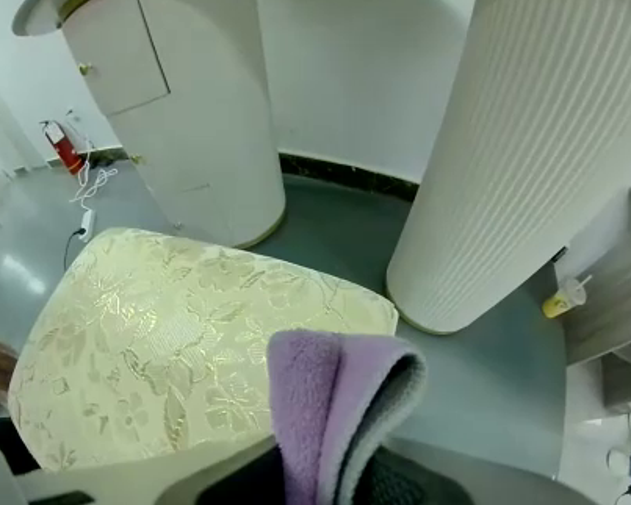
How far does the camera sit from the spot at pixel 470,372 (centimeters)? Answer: About 48.2 cm
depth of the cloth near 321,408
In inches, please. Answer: About 2.8 in
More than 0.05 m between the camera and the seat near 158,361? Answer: Yes
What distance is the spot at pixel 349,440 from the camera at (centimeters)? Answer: About 6.2 cm
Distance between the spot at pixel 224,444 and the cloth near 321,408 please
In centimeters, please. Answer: About 7.6 cm
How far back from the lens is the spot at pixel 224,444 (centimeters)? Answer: About 9.5 cm
